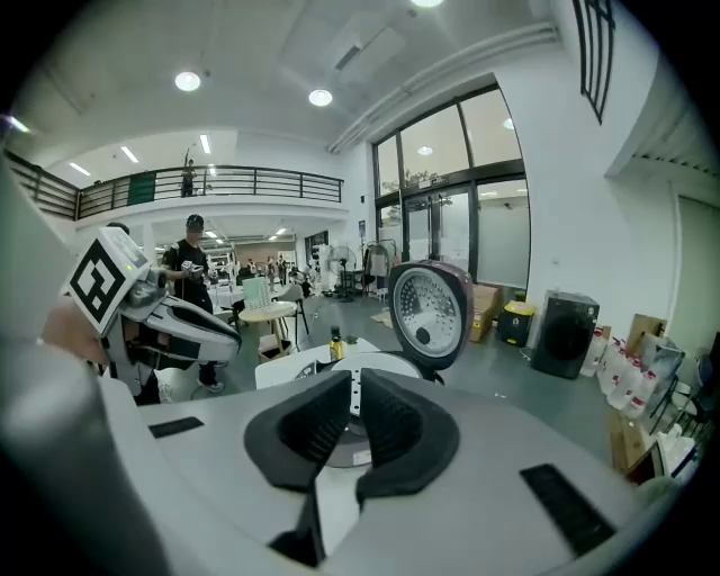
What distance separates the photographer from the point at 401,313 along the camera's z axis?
50.5 centimetres

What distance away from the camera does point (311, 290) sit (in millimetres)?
5773

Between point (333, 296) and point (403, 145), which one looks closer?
point (403, 145)

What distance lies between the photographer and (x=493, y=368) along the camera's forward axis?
4.926 ft

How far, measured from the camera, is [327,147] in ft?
14.53

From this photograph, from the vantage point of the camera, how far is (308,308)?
3.92 m

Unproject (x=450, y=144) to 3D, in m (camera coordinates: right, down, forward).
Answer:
(1.832, -2.770, 2.527)

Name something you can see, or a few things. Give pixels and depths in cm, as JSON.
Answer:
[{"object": "lid", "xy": [426, 311], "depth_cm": 40.6}]

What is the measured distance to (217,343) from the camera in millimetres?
137

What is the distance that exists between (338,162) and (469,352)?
598.7cm

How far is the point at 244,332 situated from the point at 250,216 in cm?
278.9

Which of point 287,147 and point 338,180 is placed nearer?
point 287,147

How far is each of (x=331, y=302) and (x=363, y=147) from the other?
4371 mm

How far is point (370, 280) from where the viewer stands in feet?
14.71

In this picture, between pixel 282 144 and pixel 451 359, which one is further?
pixel 282 144

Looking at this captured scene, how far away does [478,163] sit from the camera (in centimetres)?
223.5

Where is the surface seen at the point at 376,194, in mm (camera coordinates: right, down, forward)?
(522, -2517, 4348)

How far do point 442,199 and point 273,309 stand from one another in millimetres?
3448
